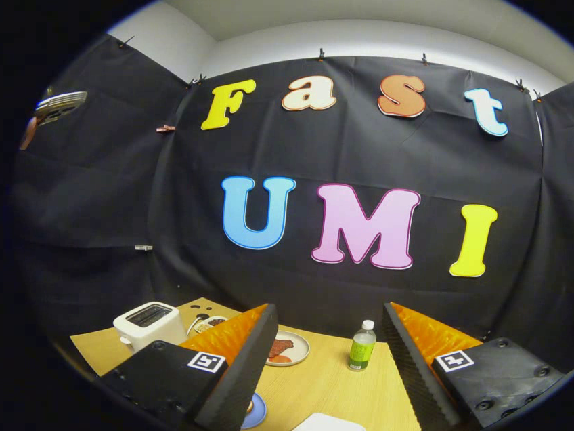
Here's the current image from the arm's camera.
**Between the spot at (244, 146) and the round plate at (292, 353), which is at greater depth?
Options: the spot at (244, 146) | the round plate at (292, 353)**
the spot at (244, 146)

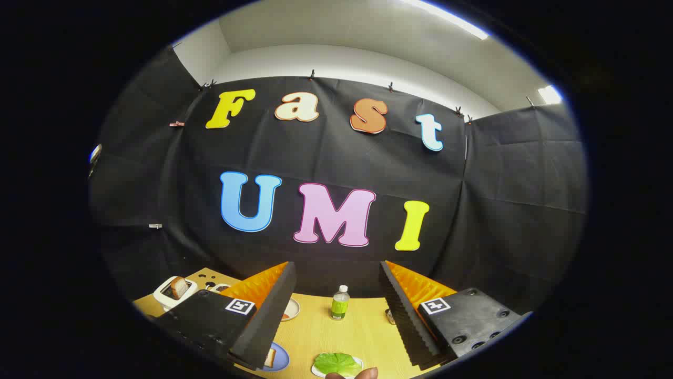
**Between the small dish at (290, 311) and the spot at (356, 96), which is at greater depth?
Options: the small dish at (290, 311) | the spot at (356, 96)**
the spot at (356, 96)

